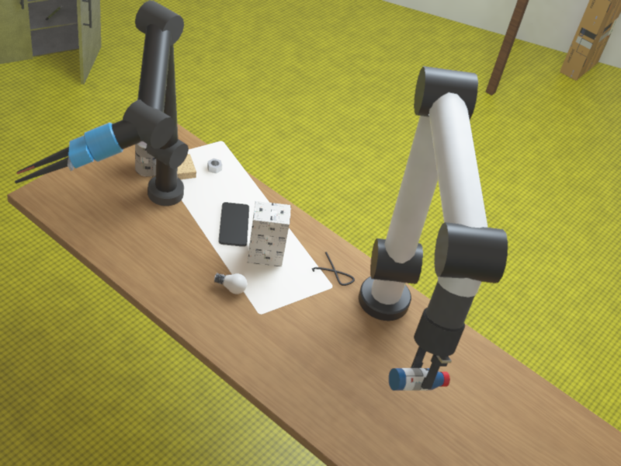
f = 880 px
With the gripper opened to 0.04 m, will the box at column 268, row 234 fit between the fingers? Return a boolean.
false

the box at column 268, row 234 or the bottle nearer to camera
the bottle

Say the depth of the phone.
2.33 m

Q: distance between the nut at column 216, row 163 and the phone at column 234, row 224?
0.24 m

Please tell me the depth of the nut as seen from the camera.
2.48 m

